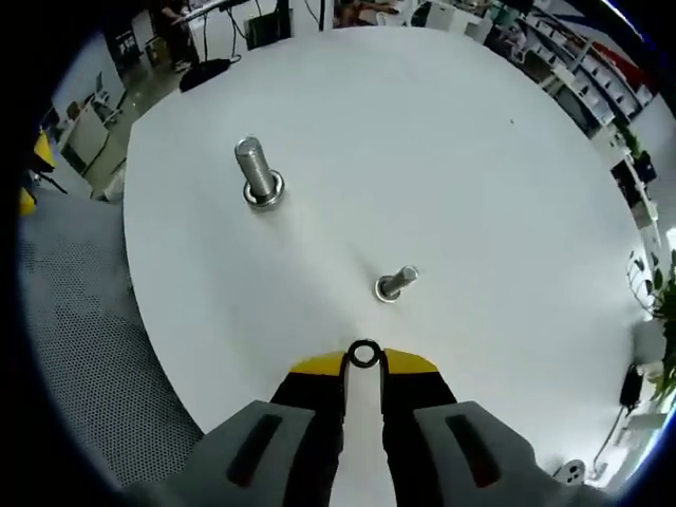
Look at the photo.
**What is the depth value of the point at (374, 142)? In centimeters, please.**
22.3 cm or so.

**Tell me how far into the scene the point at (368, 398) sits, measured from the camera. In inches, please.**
That's 5.8 in.

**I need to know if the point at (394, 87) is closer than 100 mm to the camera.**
No

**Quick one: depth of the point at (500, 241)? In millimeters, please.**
Approximately 201 mm.

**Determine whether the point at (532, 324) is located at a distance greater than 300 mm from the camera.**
No

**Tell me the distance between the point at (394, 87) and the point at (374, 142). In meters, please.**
That's roughly 0.146 m.

